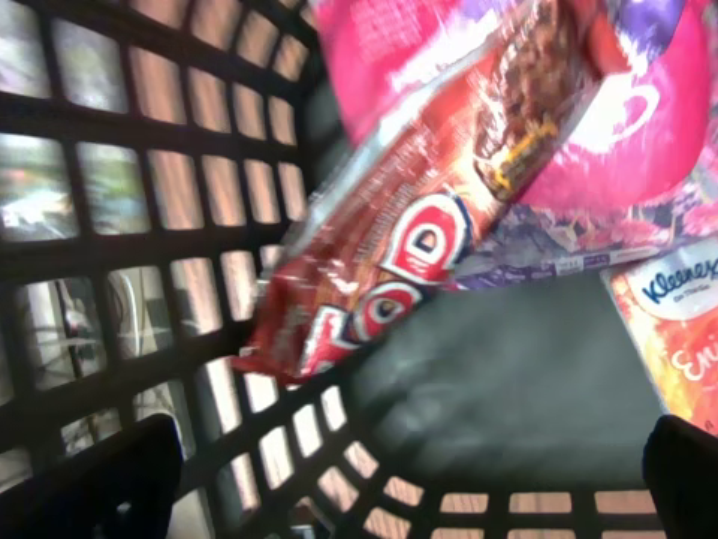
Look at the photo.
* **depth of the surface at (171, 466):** 0.098 m
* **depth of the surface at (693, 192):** 0.143 m
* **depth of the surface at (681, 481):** 0.077 m
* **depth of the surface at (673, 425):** 0.080 m
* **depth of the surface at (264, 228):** 0.200 m
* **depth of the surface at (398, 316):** 0.179 m
